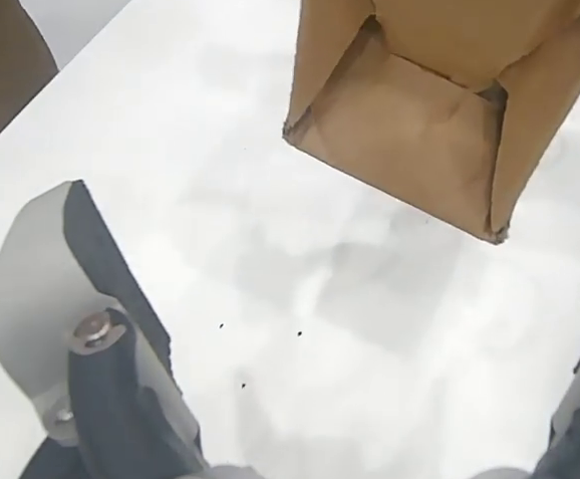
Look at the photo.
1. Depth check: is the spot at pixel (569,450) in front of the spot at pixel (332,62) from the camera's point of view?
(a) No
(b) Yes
b
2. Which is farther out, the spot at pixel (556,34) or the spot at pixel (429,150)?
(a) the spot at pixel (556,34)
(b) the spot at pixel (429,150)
b
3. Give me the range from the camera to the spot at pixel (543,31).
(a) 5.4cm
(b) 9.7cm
b
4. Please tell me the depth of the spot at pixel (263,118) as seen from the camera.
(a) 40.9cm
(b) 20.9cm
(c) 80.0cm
a
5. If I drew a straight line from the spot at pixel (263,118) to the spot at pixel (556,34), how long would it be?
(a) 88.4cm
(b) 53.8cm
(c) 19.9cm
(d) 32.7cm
d
